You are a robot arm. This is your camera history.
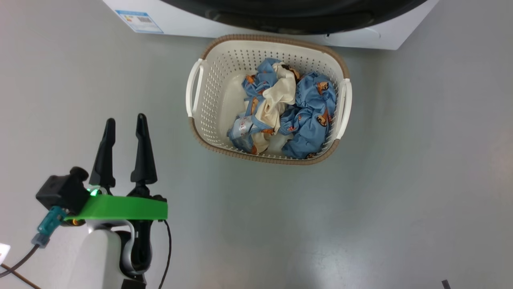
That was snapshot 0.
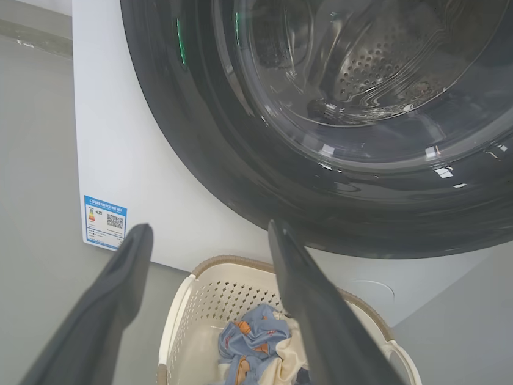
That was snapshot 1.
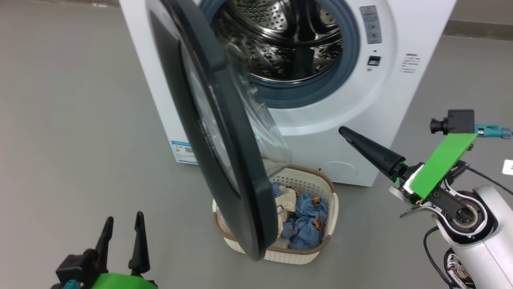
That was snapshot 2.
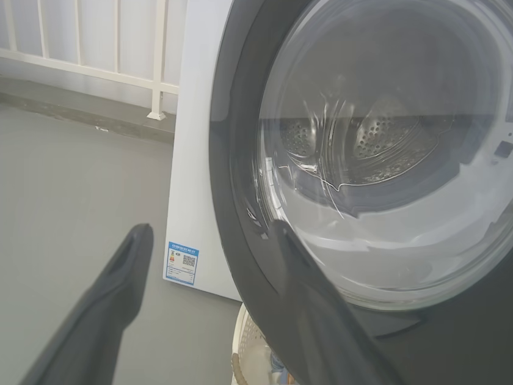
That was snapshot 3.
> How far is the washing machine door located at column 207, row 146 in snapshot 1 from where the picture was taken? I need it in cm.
Roughly 31.5 cm.
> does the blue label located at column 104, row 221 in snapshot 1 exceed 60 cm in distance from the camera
Nope.
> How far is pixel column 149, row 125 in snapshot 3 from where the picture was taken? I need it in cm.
Roughly 114.8 cm.
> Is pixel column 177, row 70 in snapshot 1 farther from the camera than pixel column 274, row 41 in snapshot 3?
Nope.
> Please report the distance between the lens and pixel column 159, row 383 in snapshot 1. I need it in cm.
Roughly 28.8 cm.
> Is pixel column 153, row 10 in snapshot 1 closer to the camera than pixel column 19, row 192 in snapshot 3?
Yep.
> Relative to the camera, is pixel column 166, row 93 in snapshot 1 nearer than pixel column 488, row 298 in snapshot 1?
Yep.
